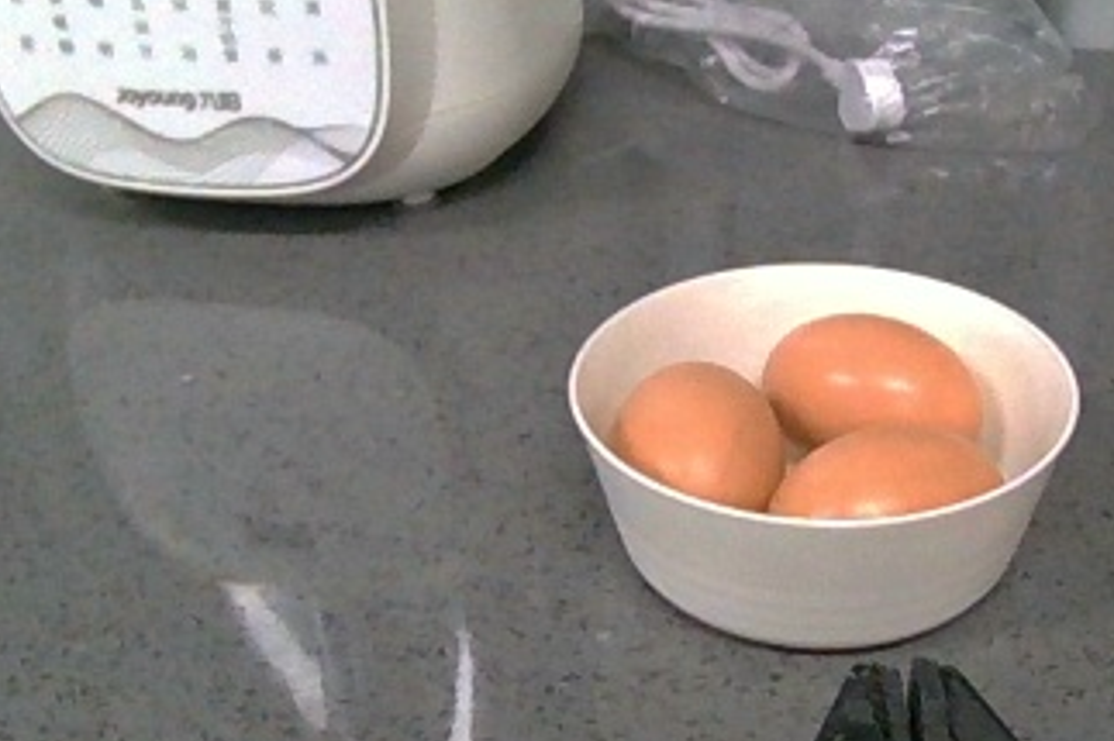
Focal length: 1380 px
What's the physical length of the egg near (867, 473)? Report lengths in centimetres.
4.9 centimetres.
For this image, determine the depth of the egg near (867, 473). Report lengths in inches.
11.6 inches.
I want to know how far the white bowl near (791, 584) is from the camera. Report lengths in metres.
0.289 metres.
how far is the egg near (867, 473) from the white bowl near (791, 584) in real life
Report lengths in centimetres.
2.9 centimetres.
